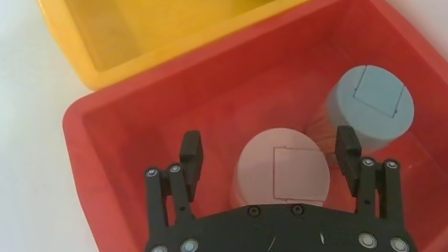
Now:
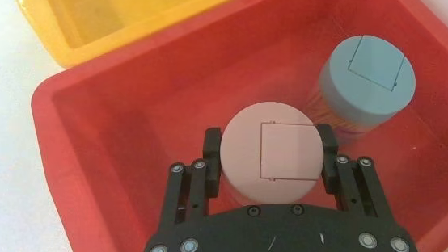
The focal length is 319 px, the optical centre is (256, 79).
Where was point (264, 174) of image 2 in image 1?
[277, 195]
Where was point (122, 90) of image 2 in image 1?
[141, 109]
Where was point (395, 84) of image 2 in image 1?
[396, 111]
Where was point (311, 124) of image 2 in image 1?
[318, 150]
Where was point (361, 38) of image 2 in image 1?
[365, 68]
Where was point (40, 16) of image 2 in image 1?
[68, 40]
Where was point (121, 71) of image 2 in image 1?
[143, 93]
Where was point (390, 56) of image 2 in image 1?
[391, 86]
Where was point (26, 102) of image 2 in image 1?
[45, 117]
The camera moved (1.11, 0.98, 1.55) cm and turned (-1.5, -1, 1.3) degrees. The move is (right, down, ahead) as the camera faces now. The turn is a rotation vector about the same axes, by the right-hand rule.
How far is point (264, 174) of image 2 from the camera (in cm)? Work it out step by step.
Same point in image 1: (277, 195)
Lens distortion: small
With the camera's turn undone = (277, 195) rotated by (1.5, 1, -1.3) degrees = (285, 185)
Shift in x = 285 − 264 = 21 px
Pixels from centre = 285 − 256 = 29 px
Depth = (focal length × move right − pixels from centre × move ahead) / shift = (319 × 1.11 − 29 × 1.55) / 21 = (354.09 − 44.95) / 21 = 309.14 / 21 = 14.7 cm
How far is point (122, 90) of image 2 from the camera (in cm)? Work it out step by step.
Same point in image 1: (141, 109)
Lens distortion: small
With the camera's turn undone = (141, 109) rotated by (1.5, 1, -1.3) degrees = (148, 103)
Shift in x = 148 − 122 = 26 px
Pixels from centre = 148 − 256 = -108 px
Depth = (focal length × move right − pixels from centre × move ahead) / shift = (319 × 1.11 − (-108) × 1.55) / 26 = (354.09 − (-167.4)) / 26 = 521.49 / 26 = 20.1 cm
